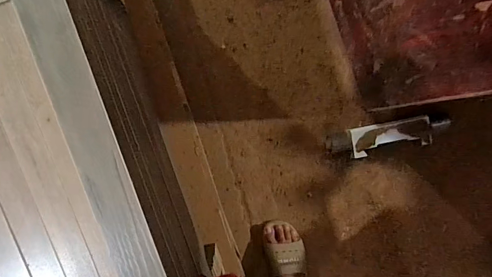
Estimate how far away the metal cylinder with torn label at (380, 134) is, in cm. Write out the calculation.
Edge pixels: (325, 149), (450, 124)
Physical span ≈ 33.9 cm
Span in the image = √((450 − 325)² + (149 − 124)²) = 127 px
Focal length ≈ 340 px
Distance from the camera = focal length × physical span ÷ span in the image = 340 × 33.9 ÷ 127 = 90.8 cm
